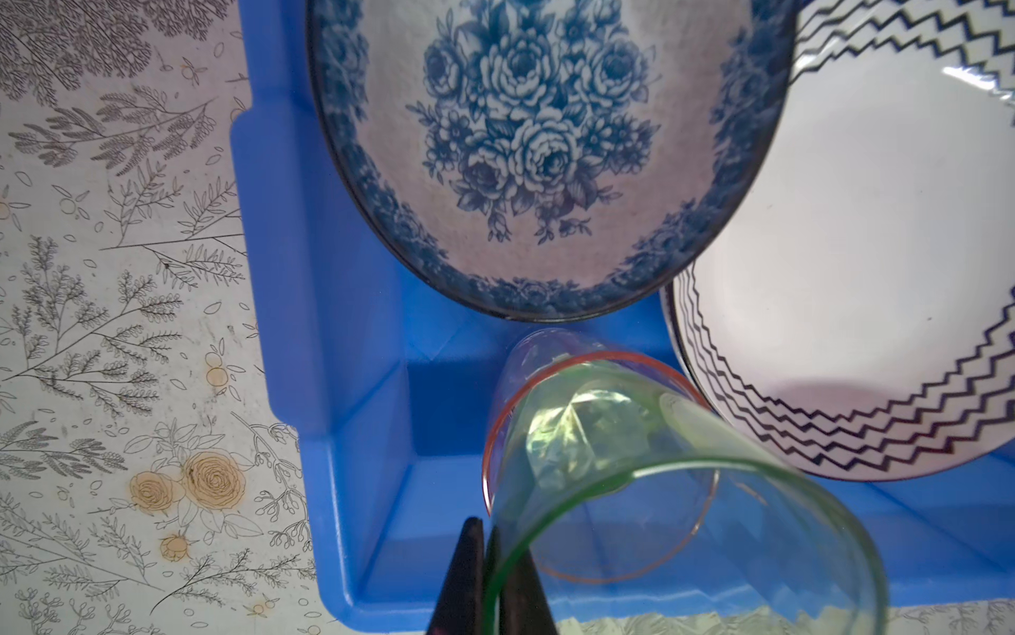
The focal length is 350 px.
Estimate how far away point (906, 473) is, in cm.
16.9
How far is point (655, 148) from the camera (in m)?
0.120
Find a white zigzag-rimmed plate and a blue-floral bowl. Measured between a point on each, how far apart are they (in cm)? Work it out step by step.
White zigzag-rimmed plate: pixel (840, 311), depth ~ 18.9 cm
Blue-floral bowl: pixel (551, 137), depth ~ 13.1 cm
Offset in the image plane ~ 17.4 cm
Depth offset = 18.9 - 13.1 = 5.8 cm
Straight-line distance = sqrt(offset in the image plane**2 + depth offset**2) = sqrt(17.4**2 + 5.8**2) = 18.3 cm
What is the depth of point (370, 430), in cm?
15.2
